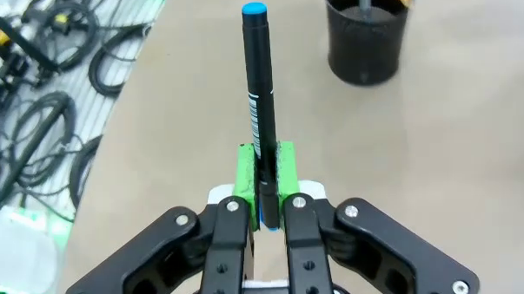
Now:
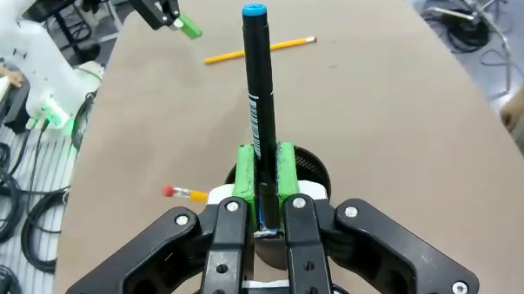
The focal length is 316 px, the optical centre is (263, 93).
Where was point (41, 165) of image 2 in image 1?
[124, 6]
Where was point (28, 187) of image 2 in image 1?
[107, 24]
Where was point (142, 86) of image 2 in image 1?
out of view
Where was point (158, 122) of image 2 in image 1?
out of view
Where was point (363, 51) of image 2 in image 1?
out of view
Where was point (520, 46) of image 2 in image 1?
out of view
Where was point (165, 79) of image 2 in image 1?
out of view
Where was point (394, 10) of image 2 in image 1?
out of view
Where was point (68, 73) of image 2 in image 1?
out of view
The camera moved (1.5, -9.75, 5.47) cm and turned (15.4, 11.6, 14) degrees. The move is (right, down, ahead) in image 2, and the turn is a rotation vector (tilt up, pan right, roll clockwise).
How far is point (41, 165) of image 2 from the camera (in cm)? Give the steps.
Same point in image 1: (124, 6)
Lens distortion: too large to triangulate
Depth ≈ 59.9 cm
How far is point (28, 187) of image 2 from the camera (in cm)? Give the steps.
Same point in image 1: (107, 24)
Lens distortion: too large to triangulate
Depth ≈ 55.8 cm
